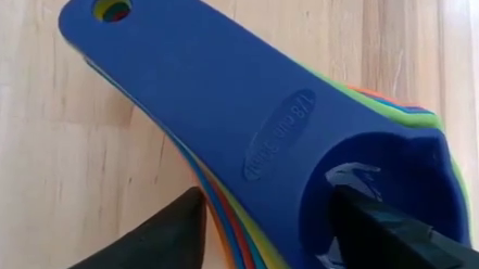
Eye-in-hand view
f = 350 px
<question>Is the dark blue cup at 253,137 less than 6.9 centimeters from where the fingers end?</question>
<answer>yep</answer>
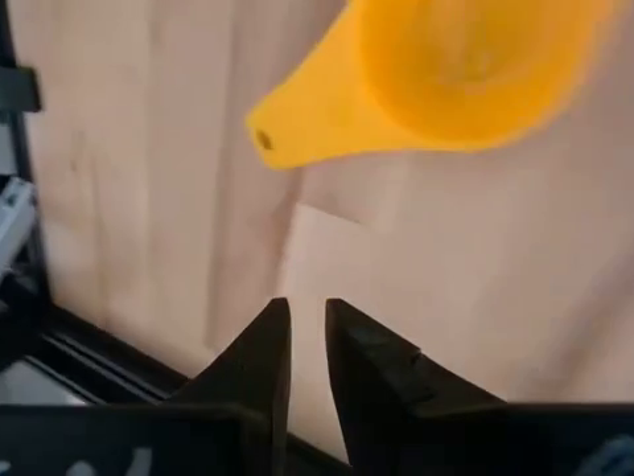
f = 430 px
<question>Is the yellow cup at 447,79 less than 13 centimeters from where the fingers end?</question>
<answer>yep</answer>
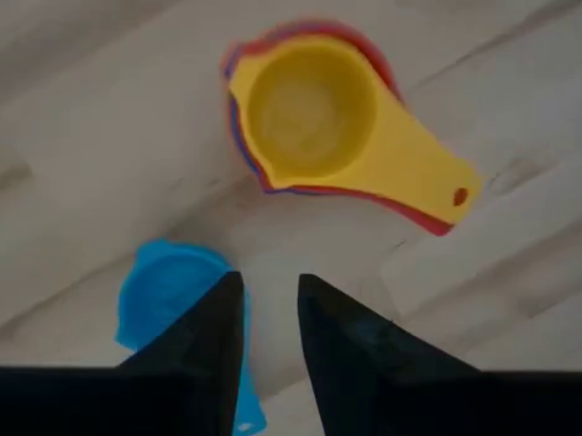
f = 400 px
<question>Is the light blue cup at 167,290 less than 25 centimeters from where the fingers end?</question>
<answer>yep</answer>
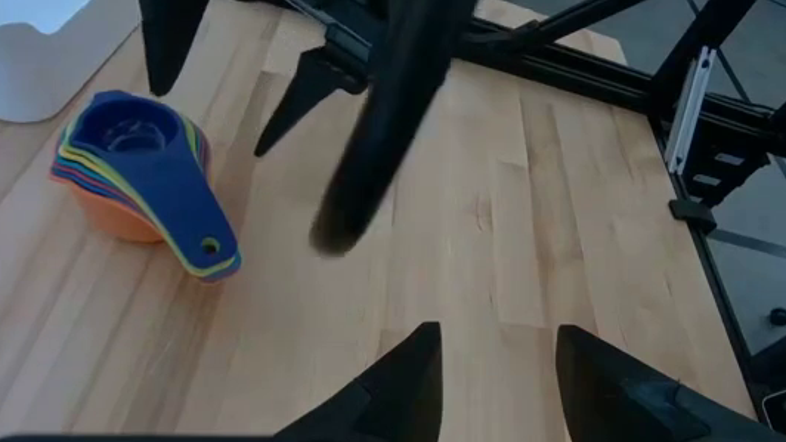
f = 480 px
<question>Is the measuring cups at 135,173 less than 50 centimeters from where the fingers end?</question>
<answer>yep</answer>
